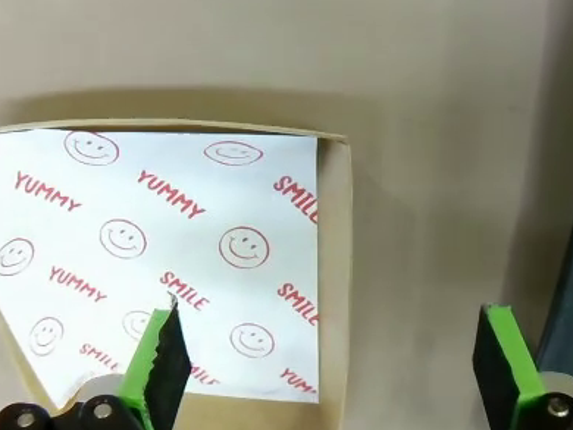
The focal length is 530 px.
Euclidean the spot at pixel (147, 101)–the empty box at (335, 251): 8.3 cm.
the empty box at (335, 251) z-depth: 18.9 cm.
closer one (the spot at pixel (46, 191), the spot at pixel (105, 316)): The spot at pixel (46, 191).
the spot at pixel (372, 355) depth: 20.9 cm.
Euclidean the spot at pixel (46, 191)–the spot at pixel (372, 355): 13.9 cm.
distance from camera to the spot at pixel (147, 101): 17.1 cm.
